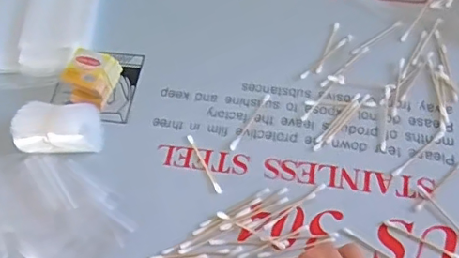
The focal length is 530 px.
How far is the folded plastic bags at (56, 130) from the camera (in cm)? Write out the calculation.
Edges: (10, 126), (103, 129)
Real span ≈ 9.8 cm
Span in pixels = √((103 - 10)² + (129 - 126)²) = 93 px
Distance from the camera = focal length · real span / span in pixels = 530 · 9.8 / 93 = 55.8 cm
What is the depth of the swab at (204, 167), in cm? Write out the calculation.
Edges: (187, 135), (220, 194)
Real span ≈ 7.0 cm
Span in pixels = √((220 - 187)² + (194 - 135)²) = 68 px
Distance from the camera = focal length · real span / span in pixels = 530 · 7.0 / 68 = 54.6 cm
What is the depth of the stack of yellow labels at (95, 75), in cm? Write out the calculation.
Edges: (102, 53), (74, 103)
Real span ≈ 6.2 cm
Span in pixels = √((102 - 74)² + (103 - 53)²) = 57 px
Distance from the camera = focal length · real span / span in pixels = 530 · 6.2 / 57 = 57.6 cm
